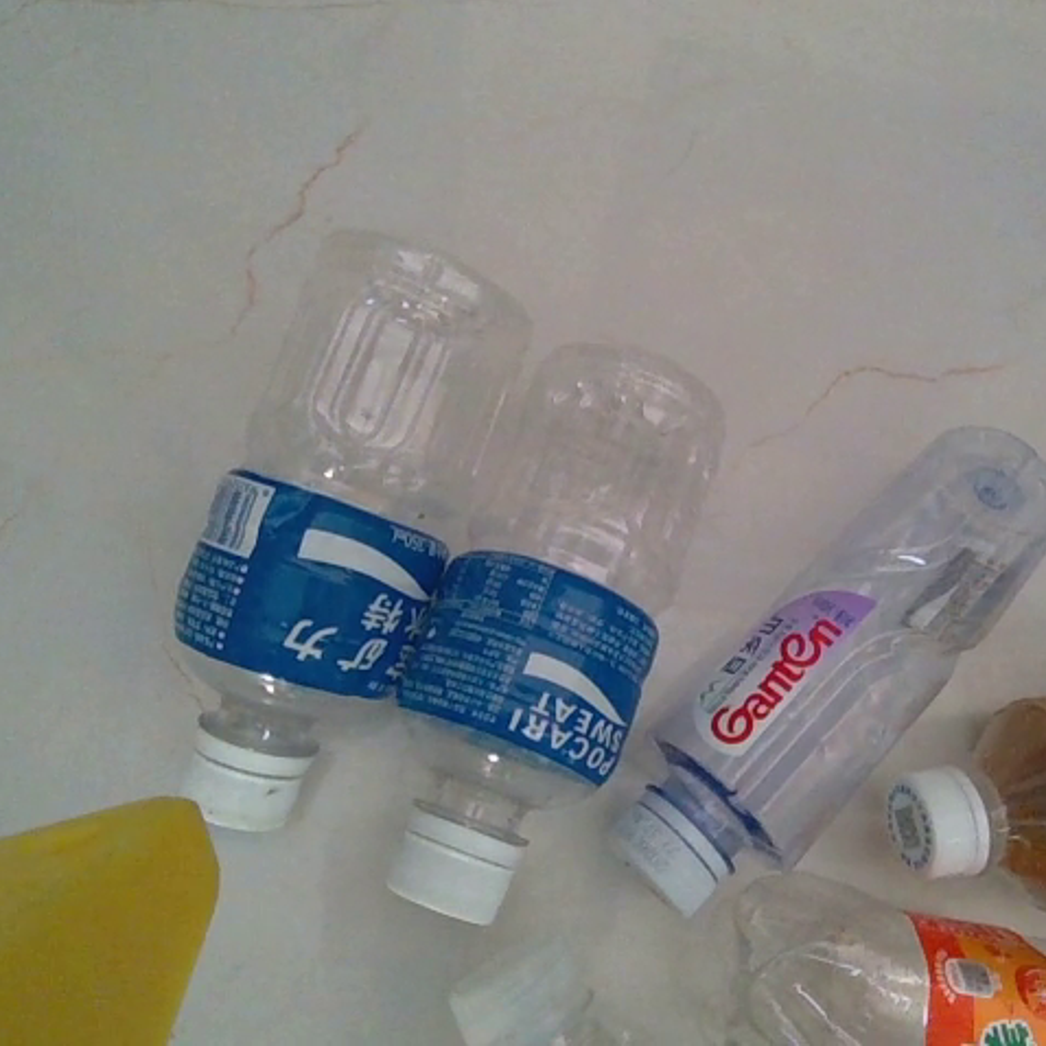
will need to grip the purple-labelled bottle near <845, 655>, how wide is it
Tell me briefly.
51 mm or so.
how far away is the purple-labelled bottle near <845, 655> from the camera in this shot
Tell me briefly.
About 241 mm.
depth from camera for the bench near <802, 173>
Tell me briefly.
Somewhere near 361 mm.
